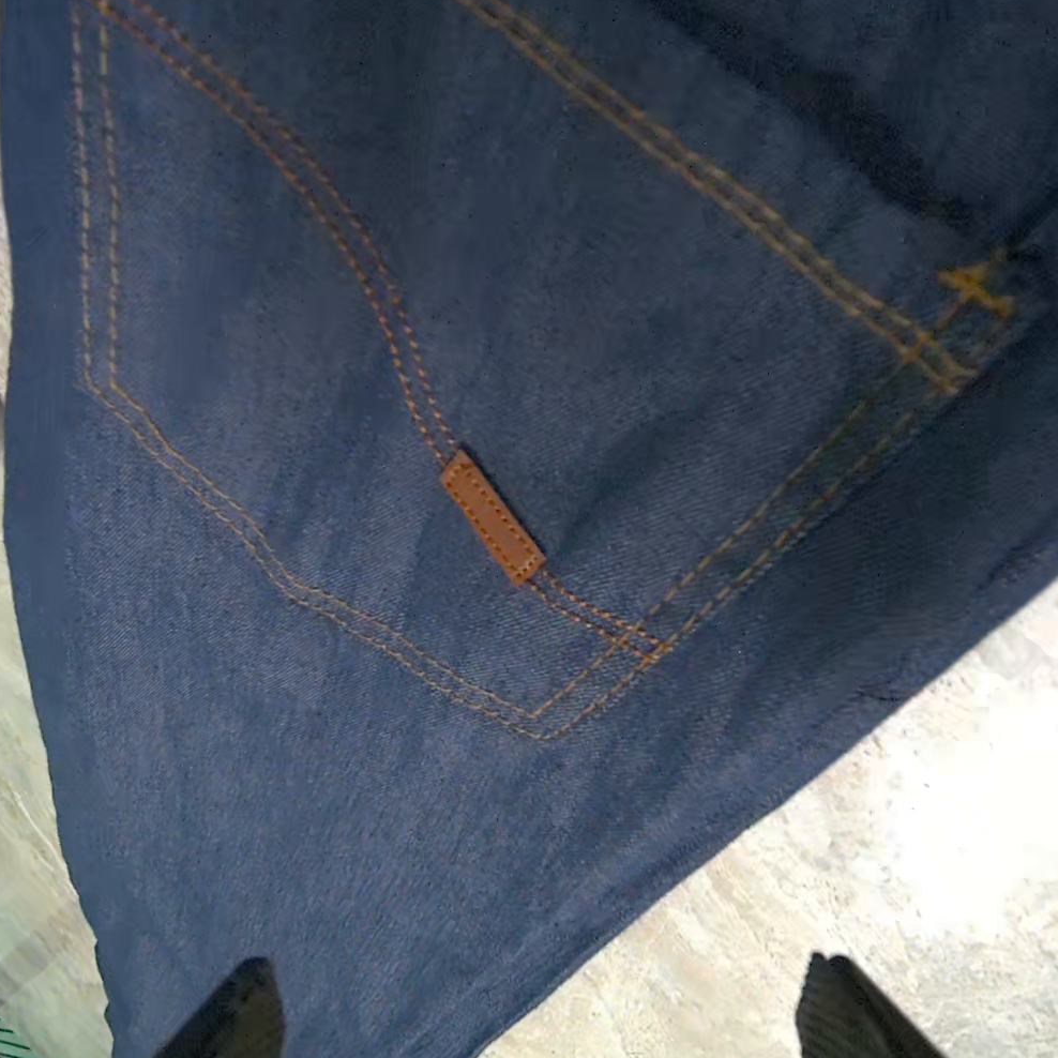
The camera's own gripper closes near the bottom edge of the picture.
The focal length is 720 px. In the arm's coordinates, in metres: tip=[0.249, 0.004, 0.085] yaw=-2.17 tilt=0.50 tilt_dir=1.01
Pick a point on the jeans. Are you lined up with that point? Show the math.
Jeans: at (373, 844)
Where the gripper would land: (688, 712)
Error right in the image: about -0.088 m
Error up in the image: about -0.076 m
Image right, in the arm's axes = (cos(yaw), sin(yaw)) = (cos(-2.17), sin(-2.17)) = (-0.564, -0.826)
Image up, in the arm's axes = (-sin(yaw), cos(yaw)) = (0.826, -0.564)
Move = error right * image right + error up * image up = -0.088 * (-0.564, -0.826) + (-0.076) * (0.826, -0.564) = (-0.013, 0.116) m
Goal = tip + move = (0.249, 0.004) + (-0.013, 0.116) = (0.236, 0.120) m
Length of the move = sqrt((-0.013)^2 + 0.116^2) = 0.117 m
Lined up (within 0.02 m)? 0.117 >= 0.02, so no
